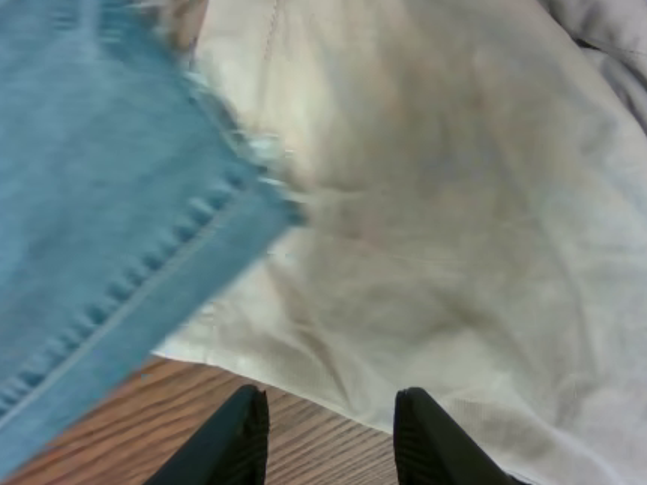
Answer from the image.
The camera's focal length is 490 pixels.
The range from the camera to the spot at pixel <499, 233> is 16.3 centimetres.
The real-world distance between the spot at pixel <499, 233> and the spot at pixel <616, 292> is approximately 4.1 centimetres.
Depth-wise, of the spot at pixel <497, 460> and the spot at pixel <616, 292>, the nearer is the spot at pixel <616, 292>.
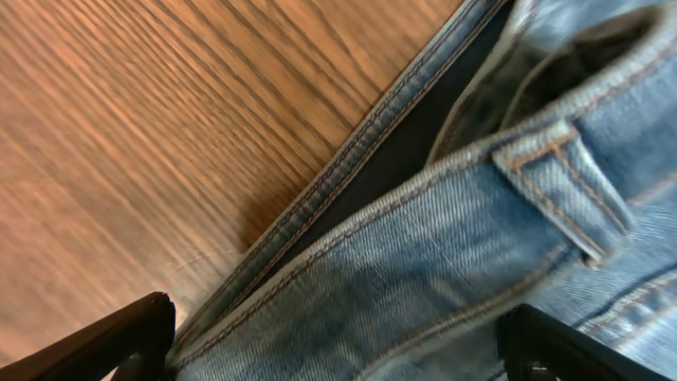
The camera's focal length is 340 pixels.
The range from the camera to the spot at pixel <509, 85> is 11.2 centimetres.
The real-world distance between the spot at pixel <318, 36> and the spot at pixel <388, 69> is approximately 2.6 centimetres.
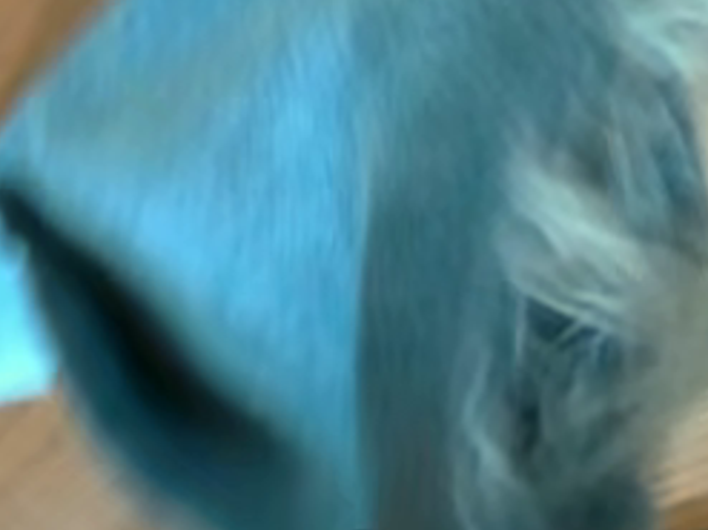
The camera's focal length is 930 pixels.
The range from the camera to the spot at pixel <299, 50> is 28.5 centimetres.
The real-world distance between the spot at pixel <325, 307> and the spot at pixel <81, 517> is approximately 24.9 centimetres.
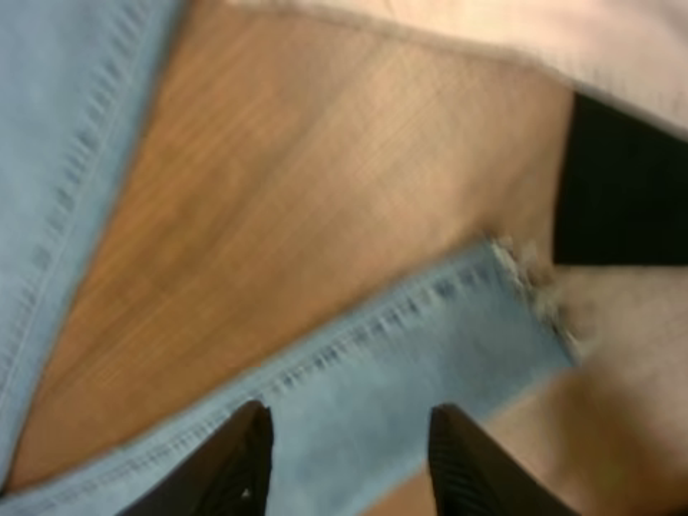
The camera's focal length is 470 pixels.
The range from the camera to the spot at pixel <403, 469> is 28.9 centimetres.
The real-world distance between the spot at pixel <549, 328> and the spot at pixel <465, 492> is approximately 18.9 centimetres.
